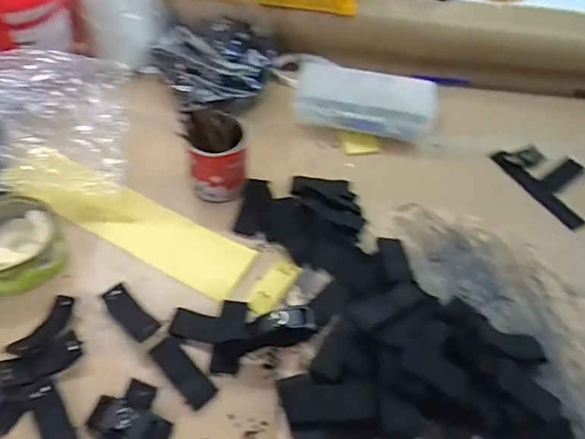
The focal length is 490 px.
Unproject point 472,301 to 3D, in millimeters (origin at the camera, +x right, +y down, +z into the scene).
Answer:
(165, 75, 457)

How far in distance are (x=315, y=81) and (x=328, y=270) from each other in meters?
0.275

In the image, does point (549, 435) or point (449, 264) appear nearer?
point (549, 435)

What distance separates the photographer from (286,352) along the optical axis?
1.358 ft

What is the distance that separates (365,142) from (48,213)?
0.365 metres

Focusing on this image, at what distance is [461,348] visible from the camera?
1.287 ft

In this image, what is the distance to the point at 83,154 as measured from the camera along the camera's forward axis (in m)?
0.545

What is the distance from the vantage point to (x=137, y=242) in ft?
1.615

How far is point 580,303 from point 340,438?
10.56 inches

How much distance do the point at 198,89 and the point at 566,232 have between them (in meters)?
0.447

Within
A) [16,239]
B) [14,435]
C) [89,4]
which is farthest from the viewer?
[89,4]

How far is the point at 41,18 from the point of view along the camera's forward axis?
0.578 metres

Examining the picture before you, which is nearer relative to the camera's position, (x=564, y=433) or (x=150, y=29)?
(x=564, y=433)

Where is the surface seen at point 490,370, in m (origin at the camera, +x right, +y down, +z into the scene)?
(0.148, 0.113, 0.375)

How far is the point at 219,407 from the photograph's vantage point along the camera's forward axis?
391mm

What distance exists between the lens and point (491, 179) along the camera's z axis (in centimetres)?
57.9

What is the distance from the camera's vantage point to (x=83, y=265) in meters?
0.466

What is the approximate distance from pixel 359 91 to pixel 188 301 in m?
0.343

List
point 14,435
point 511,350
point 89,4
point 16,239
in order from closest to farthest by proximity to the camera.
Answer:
point 14,435
point 511,350
point 16,239
point 89,4

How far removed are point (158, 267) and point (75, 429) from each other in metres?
0.159

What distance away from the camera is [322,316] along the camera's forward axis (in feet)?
1.427

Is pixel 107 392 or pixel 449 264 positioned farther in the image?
pixel 449 264

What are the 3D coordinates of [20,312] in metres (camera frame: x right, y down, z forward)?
(-0.244, 0.084, 0.433)
